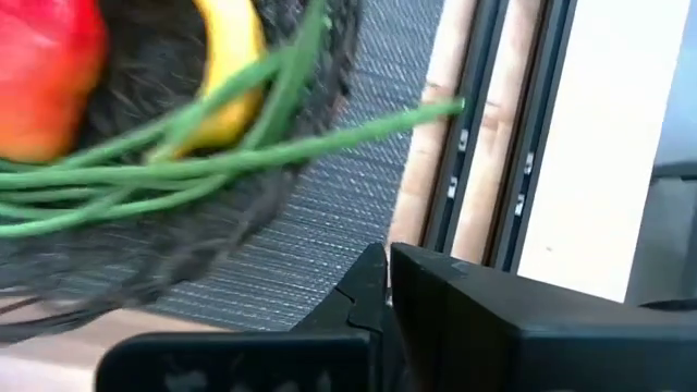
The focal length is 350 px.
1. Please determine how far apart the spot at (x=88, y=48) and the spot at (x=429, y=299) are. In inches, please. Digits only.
9.6
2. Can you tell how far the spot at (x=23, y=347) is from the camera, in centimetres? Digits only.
24.1
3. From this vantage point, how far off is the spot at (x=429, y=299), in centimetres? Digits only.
7.1
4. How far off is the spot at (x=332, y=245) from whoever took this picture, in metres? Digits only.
0.272
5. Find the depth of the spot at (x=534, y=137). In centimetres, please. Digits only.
28.3
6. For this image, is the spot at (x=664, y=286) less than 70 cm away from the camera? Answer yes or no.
no
